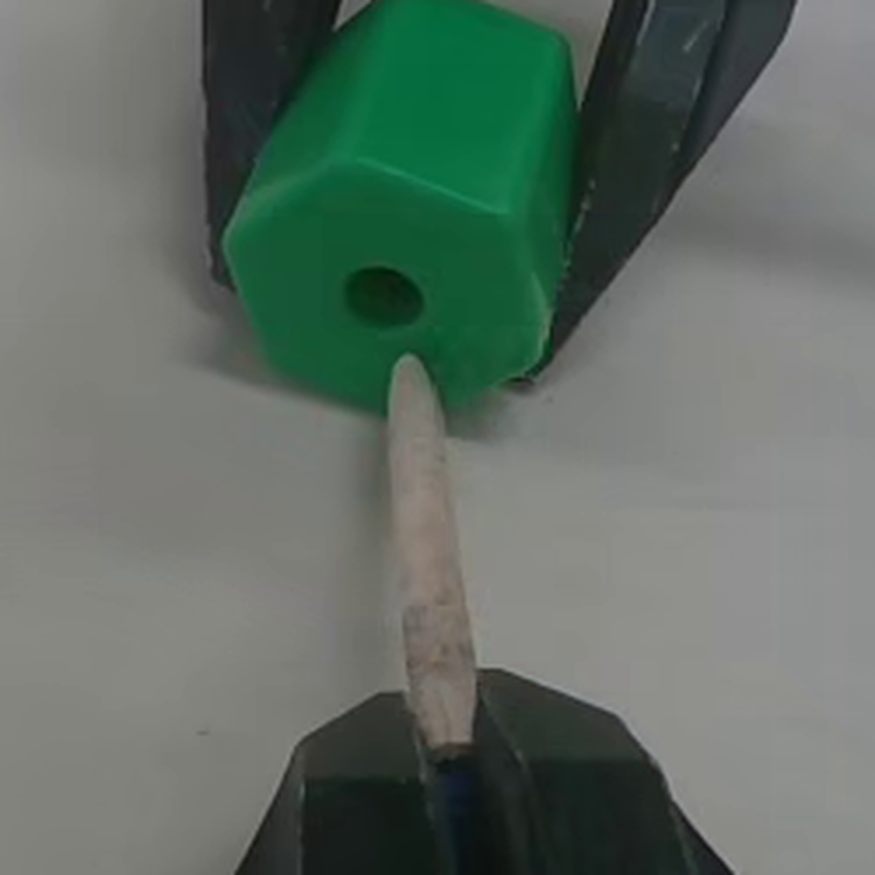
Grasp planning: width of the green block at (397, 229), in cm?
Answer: 2.9 centimeters
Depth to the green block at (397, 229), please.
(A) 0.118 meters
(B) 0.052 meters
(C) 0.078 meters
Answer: A
